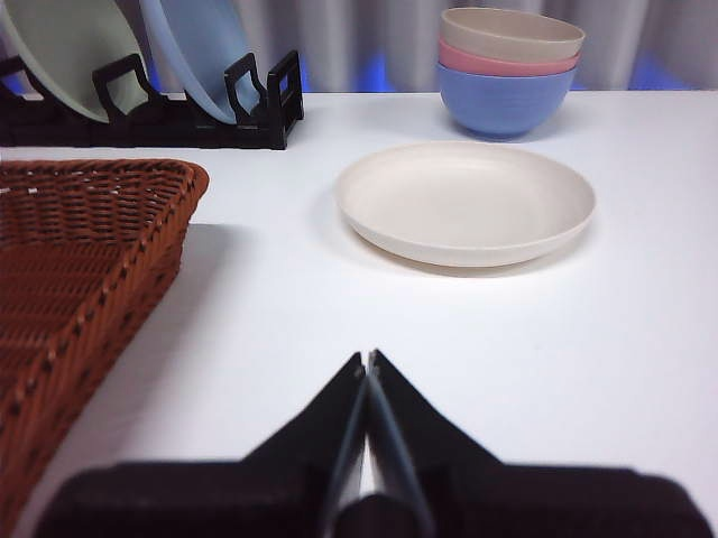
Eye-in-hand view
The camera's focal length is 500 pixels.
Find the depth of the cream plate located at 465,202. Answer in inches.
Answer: 16.7
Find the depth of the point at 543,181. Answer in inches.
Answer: 17.0
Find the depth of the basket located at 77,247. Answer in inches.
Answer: 14.5
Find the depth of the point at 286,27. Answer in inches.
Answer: 27.4
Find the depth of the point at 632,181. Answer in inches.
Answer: 18.4
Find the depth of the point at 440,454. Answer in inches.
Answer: 3.2
